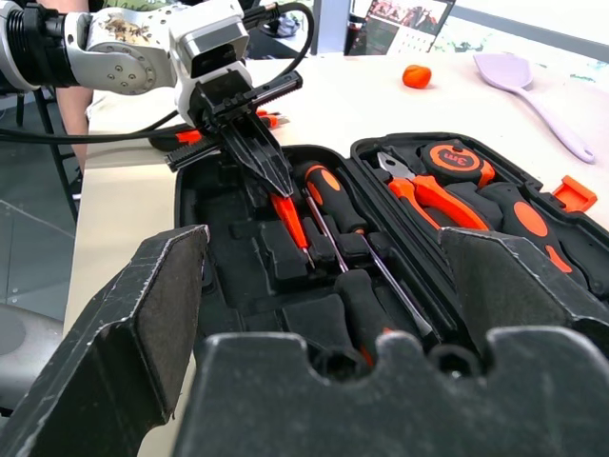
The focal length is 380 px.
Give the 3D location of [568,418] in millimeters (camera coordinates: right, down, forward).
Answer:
(30, 22, 41)

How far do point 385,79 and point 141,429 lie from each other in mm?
594

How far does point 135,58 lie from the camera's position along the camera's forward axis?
0.941ft

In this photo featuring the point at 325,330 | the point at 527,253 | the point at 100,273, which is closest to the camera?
the point at 527,253

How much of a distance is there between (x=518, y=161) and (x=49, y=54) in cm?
43.0

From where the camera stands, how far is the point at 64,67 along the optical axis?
0.285m

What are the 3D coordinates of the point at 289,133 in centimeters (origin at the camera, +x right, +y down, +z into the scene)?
(-1.0, -10.0, 40.9)

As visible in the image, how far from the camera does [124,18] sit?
28.3cm

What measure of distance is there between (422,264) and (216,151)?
176 mm

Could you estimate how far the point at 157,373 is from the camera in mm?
64

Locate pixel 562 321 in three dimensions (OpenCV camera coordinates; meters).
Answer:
(0.041, 0.015, 0.057)

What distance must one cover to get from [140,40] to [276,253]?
0.636 ft

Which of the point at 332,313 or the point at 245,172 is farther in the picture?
the point at 245,172

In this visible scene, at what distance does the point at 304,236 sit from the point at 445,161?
16.3 centimetres

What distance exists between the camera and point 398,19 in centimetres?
81.9

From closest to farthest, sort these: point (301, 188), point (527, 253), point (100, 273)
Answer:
point (527, 253) < point (100, 273) < point (301, 188)

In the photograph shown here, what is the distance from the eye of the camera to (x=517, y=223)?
26.9cm

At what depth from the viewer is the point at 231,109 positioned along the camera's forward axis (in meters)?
0.264

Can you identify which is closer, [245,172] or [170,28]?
[170,28]

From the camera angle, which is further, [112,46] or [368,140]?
[368,140]

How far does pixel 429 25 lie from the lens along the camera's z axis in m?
0.791

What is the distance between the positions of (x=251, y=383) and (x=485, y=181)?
336mm

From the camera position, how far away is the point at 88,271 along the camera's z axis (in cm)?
25.0
